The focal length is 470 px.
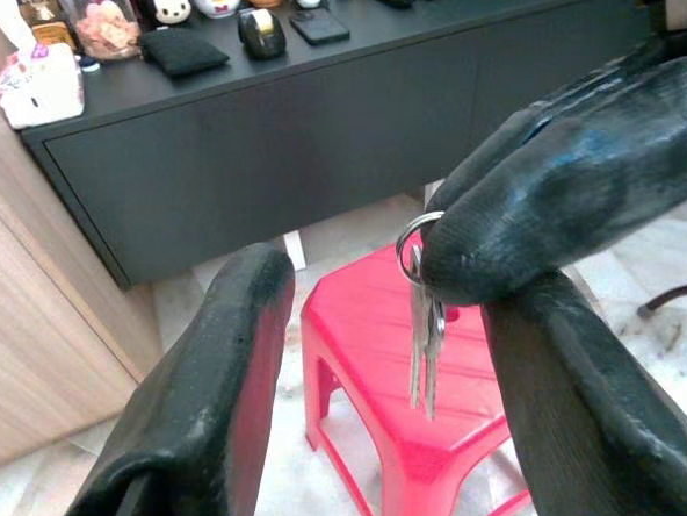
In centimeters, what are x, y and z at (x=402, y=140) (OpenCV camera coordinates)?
(11.9, -23.8, 95.2)

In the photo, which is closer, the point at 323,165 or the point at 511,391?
the point at 511,391

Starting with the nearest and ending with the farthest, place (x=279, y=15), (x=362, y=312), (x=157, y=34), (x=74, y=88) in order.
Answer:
(x=362, y=312) < (x=74, y=88) < (x=157, y=34) < (x=279, y=15)

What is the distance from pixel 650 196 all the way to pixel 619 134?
0.01m

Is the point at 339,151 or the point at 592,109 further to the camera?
the point at 339,151

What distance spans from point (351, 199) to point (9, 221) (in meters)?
0.60

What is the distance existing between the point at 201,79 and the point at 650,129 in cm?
77.6

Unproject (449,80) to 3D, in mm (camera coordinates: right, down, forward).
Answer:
(207, -344, 910)

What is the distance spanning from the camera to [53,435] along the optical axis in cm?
84.9

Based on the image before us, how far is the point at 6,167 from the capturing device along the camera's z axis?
0.59m

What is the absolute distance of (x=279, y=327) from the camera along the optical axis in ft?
0.30

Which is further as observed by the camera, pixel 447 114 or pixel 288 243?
pixel 288 243

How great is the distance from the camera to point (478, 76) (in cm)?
92.8

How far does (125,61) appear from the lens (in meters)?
0.83

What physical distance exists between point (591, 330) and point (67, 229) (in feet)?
2.65

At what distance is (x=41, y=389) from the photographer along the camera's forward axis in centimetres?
76.4

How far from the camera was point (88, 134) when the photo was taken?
699mm

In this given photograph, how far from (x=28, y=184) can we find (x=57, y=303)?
0.17 m

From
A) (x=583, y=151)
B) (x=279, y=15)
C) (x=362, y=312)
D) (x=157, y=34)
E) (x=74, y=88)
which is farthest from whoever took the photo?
(x=279, y=15)

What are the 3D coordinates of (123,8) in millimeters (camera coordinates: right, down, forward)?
(-389, -441, 835)

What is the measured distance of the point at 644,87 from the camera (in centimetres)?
9.1

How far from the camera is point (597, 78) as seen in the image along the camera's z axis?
10.5cm

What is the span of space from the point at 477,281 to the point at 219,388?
4.6 centimetres
